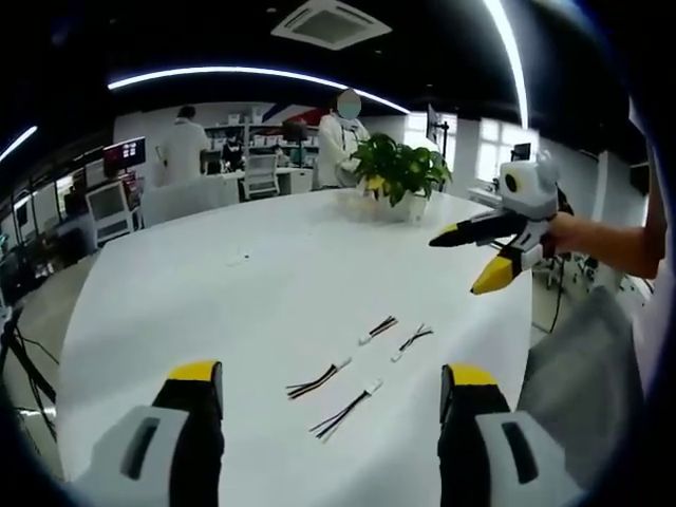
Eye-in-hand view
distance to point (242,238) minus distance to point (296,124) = -324.2 centimeters
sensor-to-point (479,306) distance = 36.3 centimeters
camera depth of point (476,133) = 402.3 centimeters
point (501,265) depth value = 16.8 centimeters
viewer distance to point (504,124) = 337.8 centimeters
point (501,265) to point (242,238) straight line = 62.1 centimeters
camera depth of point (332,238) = 63.0 centimeters
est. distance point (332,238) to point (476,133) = 577.7 centimeters
